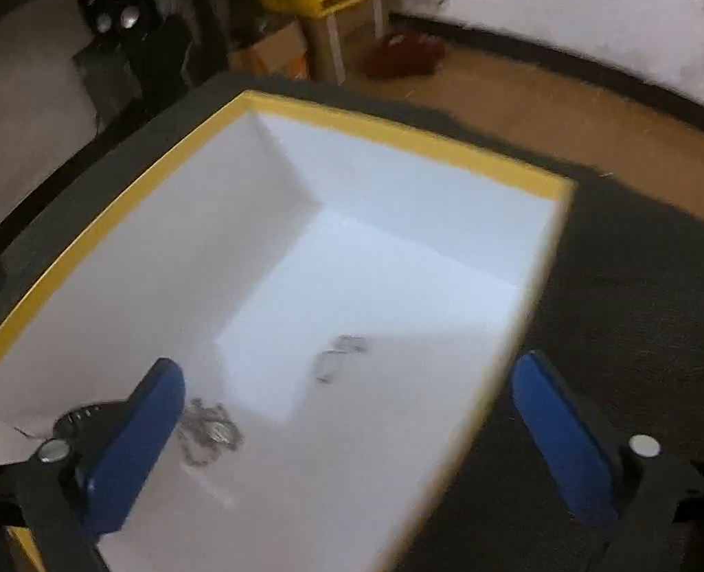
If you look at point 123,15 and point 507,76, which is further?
point 507,76

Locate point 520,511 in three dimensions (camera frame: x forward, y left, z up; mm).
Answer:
(213, -100, -138)

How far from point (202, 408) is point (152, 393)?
19.9 cm

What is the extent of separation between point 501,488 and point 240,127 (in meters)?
0.313

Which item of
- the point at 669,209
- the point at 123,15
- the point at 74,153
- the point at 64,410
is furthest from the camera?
the point at 74,153

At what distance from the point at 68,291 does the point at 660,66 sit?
1608 mm

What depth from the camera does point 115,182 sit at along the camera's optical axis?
1.429ft

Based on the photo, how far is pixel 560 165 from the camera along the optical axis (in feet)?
1.224

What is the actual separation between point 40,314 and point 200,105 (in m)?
0.392

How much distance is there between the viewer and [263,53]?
1.018 meters

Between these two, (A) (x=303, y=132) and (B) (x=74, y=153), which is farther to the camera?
(B) (x=74, y=153)

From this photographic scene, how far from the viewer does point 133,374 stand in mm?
290

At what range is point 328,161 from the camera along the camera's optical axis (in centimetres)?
30.5

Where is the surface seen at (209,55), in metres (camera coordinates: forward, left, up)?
(0.869, 0.350, 0.551)

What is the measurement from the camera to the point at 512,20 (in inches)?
47.89

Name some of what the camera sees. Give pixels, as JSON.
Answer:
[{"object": "silver chain", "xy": [206, 430]}]

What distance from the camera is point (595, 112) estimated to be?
1121 millimetres

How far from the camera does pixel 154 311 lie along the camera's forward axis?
0.310 meters
